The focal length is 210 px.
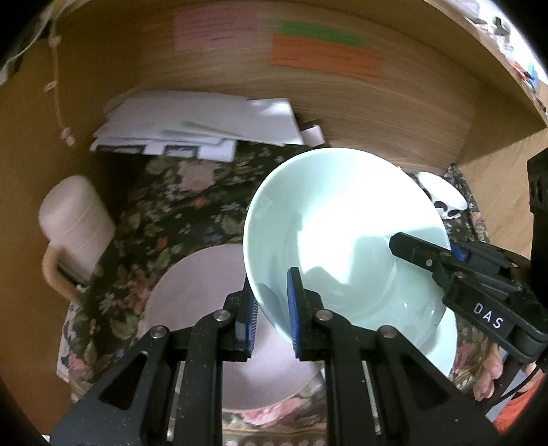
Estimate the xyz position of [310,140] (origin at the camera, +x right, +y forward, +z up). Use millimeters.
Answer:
(61, 334, 137)

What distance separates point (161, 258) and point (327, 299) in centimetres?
21.8

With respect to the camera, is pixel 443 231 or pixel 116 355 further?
pixel 116 355

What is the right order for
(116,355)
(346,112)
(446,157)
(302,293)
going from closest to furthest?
(302,293) → (116,355) → (346,112) → (446,157)

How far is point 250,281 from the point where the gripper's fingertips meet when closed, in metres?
0.04

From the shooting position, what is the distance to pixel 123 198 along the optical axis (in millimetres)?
260

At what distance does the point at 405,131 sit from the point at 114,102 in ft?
1.90

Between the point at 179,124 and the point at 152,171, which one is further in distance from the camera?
the point at 152,171

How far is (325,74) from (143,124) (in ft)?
1.02

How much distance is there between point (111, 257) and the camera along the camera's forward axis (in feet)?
0.61

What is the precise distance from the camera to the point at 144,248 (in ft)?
0.84

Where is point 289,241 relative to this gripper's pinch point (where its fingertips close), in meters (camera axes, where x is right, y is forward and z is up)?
(0.012, 0.022, 0.021)

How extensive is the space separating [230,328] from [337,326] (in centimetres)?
4.1

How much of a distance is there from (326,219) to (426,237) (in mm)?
85

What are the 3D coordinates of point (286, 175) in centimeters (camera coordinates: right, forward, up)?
(0.8, 13.8, 3.1)

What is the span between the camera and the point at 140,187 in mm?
266

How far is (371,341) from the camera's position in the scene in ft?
0.21

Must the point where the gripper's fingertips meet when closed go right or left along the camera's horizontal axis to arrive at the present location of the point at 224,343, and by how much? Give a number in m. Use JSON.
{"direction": "left", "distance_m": 0.018}

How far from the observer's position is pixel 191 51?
0.26 m

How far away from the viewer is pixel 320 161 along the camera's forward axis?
0.15 metres

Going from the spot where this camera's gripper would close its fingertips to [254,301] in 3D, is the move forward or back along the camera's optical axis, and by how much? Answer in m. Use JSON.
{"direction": "back", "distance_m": 0.037}

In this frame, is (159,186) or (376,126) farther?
(376,126)

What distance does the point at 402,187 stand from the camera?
0.478 feet

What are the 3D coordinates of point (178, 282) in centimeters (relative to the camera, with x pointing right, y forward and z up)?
(-8.9, 17.7, -5.7)

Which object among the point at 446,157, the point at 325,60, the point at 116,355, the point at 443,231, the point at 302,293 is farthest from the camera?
the point at 446,157

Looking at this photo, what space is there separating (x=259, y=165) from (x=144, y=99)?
0.22 meters

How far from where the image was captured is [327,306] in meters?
0.14
